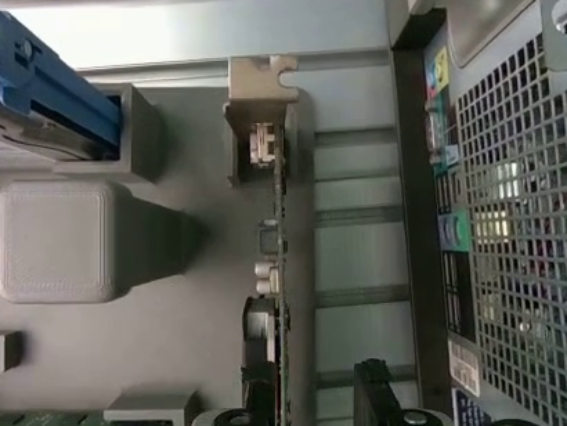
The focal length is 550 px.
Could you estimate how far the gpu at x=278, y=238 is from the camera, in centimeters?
18.5 cm

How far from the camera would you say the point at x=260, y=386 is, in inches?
5.1 in

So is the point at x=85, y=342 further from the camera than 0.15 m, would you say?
Yes

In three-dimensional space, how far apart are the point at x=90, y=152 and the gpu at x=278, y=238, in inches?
3.5 in

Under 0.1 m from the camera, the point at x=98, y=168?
No

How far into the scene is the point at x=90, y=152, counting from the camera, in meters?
0.221 m

